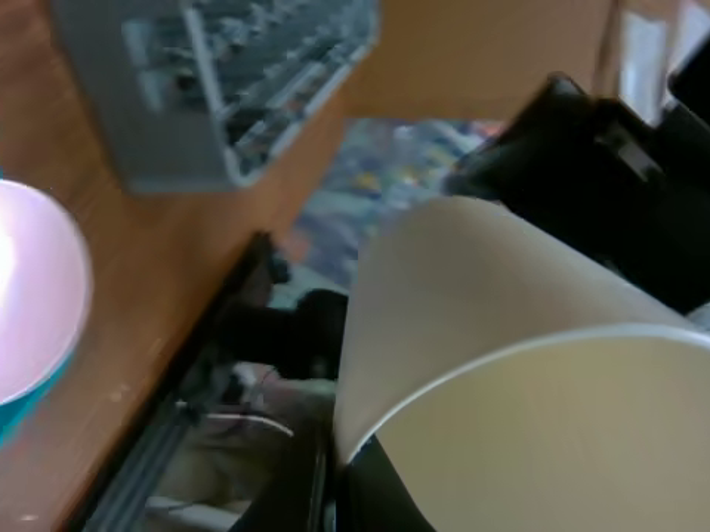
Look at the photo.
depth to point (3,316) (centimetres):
28.3
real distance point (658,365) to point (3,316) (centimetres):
33.2
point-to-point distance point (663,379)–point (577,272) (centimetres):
3.6
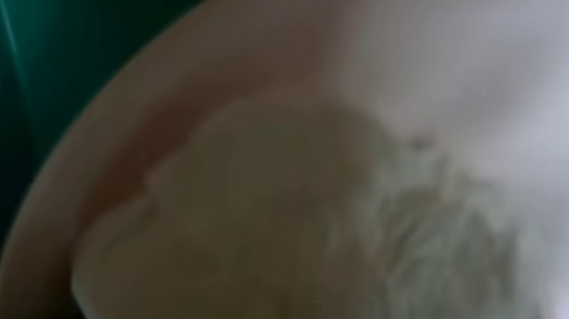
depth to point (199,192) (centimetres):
7.0
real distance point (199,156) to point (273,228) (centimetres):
1.7
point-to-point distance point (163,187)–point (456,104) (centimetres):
5.3
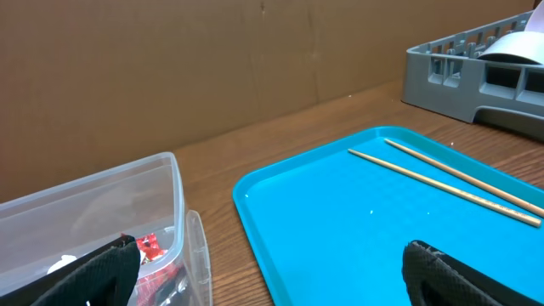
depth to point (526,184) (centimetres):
30.0
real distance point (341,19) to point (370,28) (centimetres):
7.9
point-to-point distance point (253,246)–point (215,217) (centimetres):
9.5
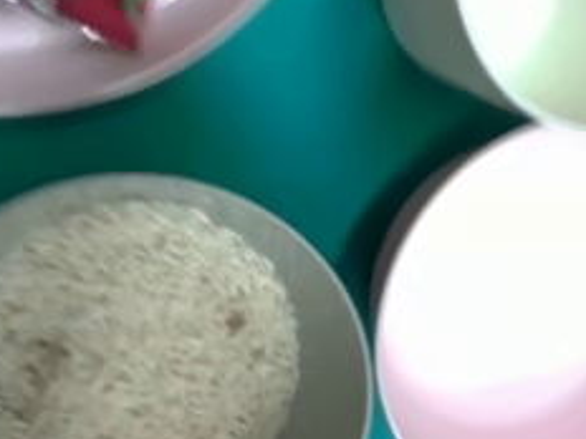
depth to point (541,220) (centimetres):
25.4
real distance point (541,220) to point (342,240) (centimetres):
6.3
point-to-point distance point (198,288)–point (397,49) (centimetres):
9.2
